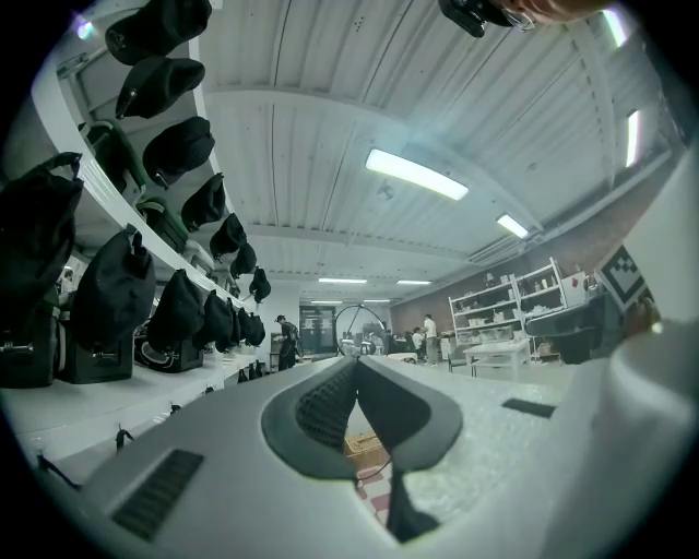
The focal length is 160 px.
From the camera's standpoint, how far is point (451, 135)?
1.177m

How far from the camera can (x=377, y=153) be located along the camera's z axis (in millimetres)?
1124

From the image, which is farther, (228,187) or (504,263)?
(504,263)

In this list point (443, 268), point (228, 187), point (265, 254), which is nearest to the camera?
point (228, 187)

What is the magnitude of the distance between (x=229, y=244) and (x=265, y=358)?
4500 mm

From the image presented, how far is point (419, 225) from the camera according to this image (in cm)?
264.2

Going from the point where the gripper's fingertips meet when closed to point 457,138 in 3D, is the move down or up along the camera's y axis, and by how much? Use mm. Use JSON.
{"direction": "up", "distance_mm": 1438}

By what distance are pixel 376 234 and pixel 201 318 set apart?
2.776 meters

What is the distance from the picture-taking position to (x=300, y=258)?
3.514m

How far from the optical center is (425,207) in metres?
2.237

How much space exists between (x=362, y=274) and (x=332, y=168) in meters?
3.306

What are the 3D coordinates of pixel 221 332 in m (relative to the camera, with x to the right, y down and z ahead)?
(-0.520, 0.226, 0.537)

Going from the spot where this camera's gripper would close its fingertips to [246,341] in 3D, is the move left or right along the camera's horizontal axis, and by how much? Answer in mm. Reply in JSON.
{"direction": "left", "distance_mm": 820}

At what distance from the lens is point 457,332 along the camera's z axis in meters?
4.107

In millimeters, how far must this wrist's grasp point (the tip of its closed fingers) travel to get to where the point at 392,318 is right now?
5867

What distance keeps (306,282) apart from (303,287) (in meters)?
0.262

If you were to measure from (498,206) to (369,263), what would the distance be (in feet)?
9.534

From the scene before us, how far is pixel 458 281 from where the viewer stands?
453.7 cm

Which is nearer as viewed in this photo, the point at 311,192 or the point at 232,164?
the point at 232,164

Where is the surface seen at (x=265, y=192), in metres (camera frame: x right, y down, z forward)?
(-1.079, -1.052, 1.808)

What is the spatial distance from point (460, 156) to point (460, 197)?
450mm

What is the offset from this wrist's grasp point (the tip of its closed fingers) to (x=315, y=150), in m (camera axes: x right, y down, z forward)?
(-0.370, -1.301, 1.265)

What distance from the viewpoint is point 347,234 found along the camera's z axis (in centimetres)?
278.6

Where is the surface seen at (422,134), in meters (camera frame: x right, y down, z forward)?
(0.599, -1.206, 1.082)

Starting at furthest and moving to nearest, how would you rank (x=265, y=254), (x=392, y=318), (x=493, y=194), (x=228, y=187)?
(x=392, y=318) > (x=265, y=254) > (x=493, y=194) > (x=228, y=187)

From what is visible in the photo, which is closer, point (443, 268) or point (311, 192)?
point (311, 192)

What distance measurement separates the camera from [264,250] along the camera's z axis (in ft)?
10.090
